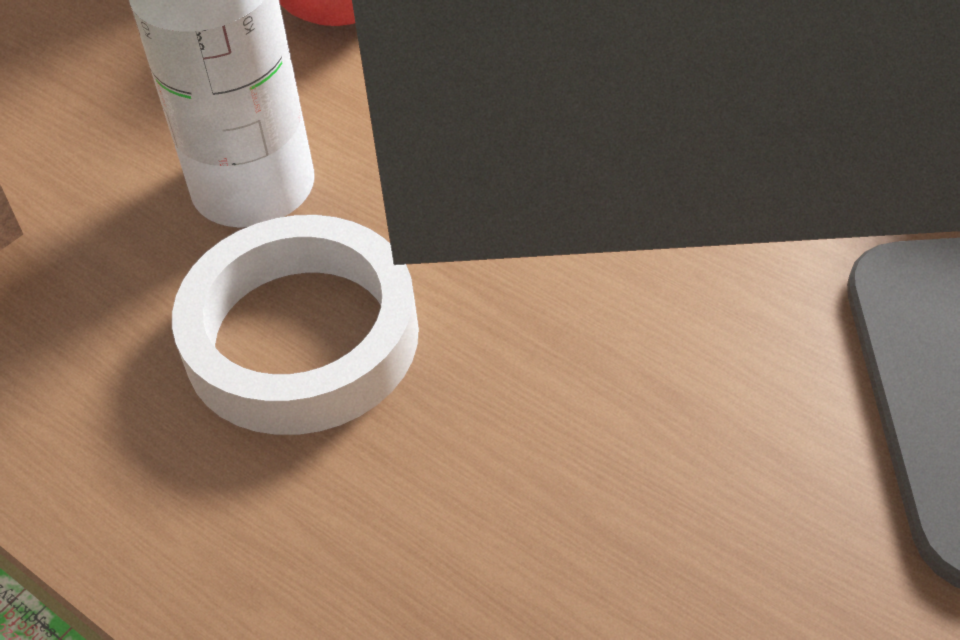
> depth from camera for pixel (196,329)
No need to be exact.
Maybe 56 centimetres.
> Find the real distance, not the image one, between pixel (58,367) and pixel (196,329). No need to be exact.
roughly 7 centimetres
> Which is nearer to the camera, would you say: pixel (645,6) or pixel (118,0)?
Pixel (645,6) is closer.
> How far back from the lens is pixel (58,367)? No need to be exact.
It's 59 centimetres away.
> What distance separates pixel (373,248) from the camera? No need to be exact.
59 centimetres.
> If I'm looking through this camera, how far away is pixel (482,94)? No need to be exact.
About 40 centimetres from the camera.
> Does pixel (347,0) sit beyond the 100 centimetres mark from the camera?
no
